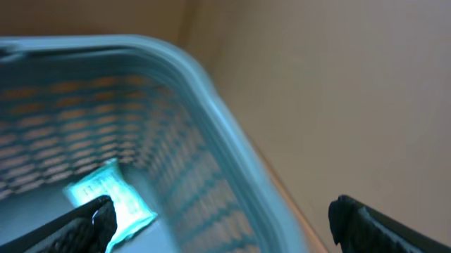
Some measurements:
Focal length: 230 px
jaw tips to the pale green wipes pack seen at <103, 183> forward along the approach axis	20.9 cm
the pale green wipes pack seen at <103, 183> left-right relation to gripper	left
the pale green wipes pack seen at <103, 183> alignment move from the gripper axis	19.1 cm left and 16.3 cm down
